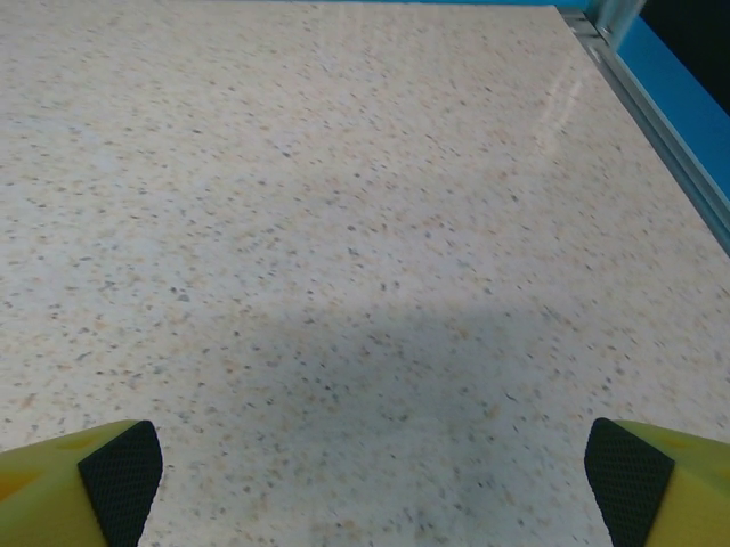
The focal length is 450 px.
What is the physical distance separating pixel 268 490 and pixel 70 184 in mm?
194

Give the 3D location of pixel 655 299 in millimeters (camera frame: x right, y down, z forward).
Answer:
(150, 11, 230)

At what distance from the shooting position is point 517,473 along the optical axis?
6.99 inches

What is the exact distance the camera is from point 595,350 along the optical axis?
0.211m

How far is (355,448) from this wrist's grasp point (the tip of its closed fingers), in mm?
91

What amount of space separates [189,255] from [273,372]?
7.6 cm

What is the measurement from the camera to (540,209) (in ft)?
0.848

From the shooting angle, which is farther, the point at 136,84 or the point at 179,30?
the point at 179,30

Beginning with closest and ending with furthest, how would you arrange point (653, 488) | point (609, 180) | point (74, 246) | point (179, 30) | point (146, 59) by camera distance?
1. point (653, 488)
2. point (74, 246)
3. point (609, 180)
4. point (146, 59)
5. point (179, 30)

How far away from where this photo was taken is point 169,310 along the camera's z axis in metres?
0.204

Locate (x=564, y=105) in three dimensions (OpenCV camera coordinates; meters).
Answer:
(0.141, -0.123, 0.316)

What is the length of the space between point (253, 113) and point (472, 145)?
14.1 centimetres

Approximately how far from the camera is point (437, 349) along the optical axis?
0.204 metres

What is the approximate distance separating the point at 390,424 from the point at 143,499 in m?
0.111

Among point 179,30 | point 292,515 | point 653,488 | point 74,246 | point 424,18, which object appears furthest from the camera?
point 424,18

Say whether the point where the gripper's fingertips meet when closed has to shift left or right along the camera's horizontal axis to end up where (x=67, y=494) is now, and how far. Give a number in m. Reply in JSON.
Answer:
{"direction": "left", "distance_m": 0.047}

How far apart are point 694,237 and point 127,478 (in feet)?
0.982

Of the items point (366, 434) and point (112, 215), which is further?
point (112, 215)

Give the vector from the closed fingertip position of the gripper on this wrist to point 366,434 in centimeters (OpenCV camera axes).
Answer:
(-0.1, 2.9, 8.8)

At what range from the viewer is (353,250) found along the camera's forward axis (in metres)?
0.231

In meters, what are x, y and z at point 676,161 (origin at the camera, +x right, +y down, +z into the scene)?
(0.205, -0.077, 0.292)

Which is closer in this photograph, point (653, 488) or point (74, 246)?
point (653, 488)

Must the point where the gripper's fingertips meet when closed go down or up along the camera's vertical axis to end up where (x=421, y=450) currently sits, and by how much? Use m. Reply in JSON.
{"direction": "down", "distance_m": 0.035}

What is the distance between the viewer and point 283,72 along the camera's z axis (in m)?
0.309

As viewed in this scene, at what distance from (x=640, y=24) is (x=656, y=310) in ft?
1.108

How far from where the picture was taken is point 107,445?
78mm

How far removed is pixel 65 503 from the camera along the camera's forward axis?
0.067 m
